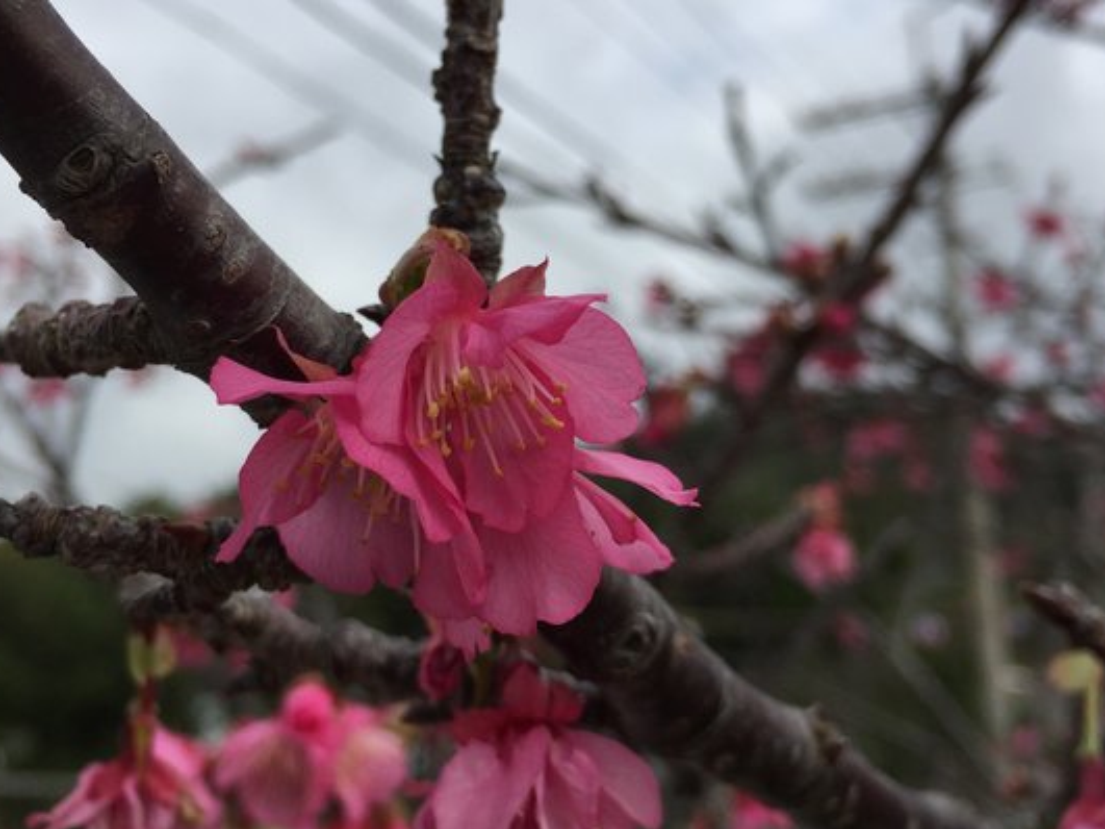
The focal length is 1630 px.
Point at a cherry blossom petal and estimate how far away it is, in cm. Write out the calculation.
Position in the image: (273, 482)
Edges: (232, 559), (302, 413)
Span in pixels = sqrt((302 - 232)^2 + (559 - 413)^2) = 162 px
Actual span: about 1.4 cm
Distance from the camera = focal length * actual span / span in pixels = 1630 * 1.4 / 162 = 14.1 cm
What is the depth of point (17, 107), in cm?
12.2
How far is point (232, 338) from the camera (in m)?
0.14
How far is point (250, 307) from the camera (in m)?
0.14
